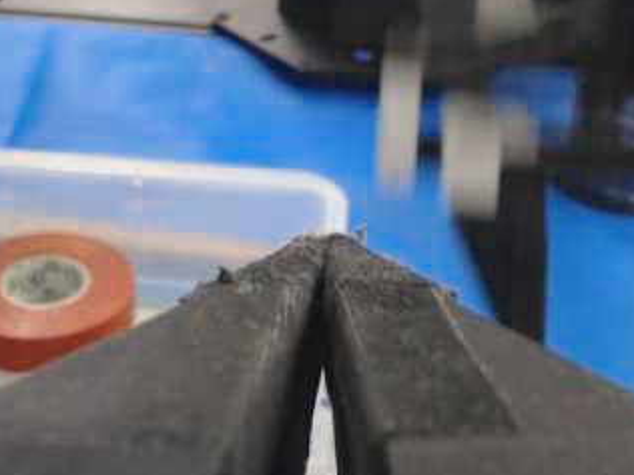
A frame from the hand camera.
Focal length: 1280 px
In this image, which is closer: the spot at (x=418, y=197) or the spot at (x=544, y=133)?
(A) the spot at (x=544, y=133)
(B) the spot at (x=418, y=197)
(A) the spot at (x=544, y=133)
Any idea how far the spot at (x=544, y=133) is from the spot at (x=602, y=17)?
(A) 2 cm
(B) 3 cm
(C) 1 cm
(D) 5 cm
(B) 3 cm
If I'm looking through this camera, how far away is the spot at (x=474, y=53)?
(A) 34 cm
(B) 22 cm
(A) 34 cm
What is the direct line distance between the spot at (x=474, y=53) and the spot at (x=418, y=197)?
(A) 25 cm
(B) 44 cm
(A) 25 cm
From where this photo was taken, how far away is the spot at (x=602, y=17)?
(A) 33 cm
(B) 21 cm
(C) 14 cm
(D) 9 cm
(A) 33 cm
